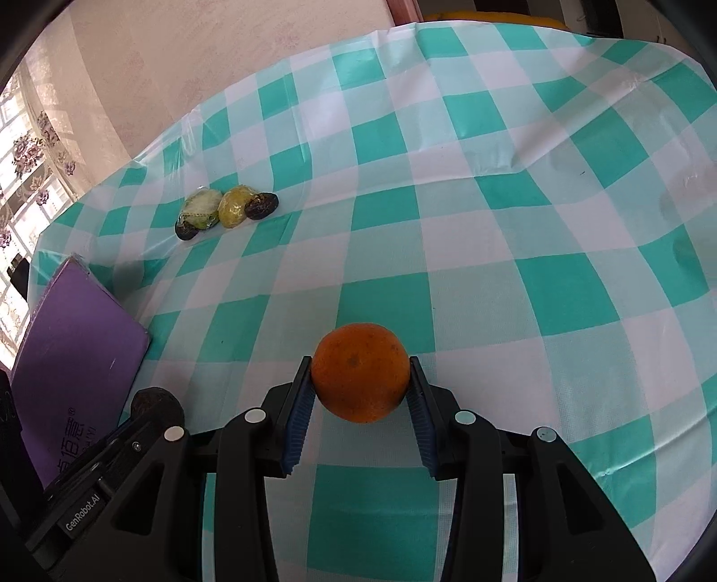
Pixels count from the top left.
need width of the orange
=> Around 3.8 centimeters
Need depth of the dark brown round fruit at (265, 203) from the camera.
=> Around 27.8 centimeters
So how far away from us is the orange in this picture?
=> Around 9.8 centimeters
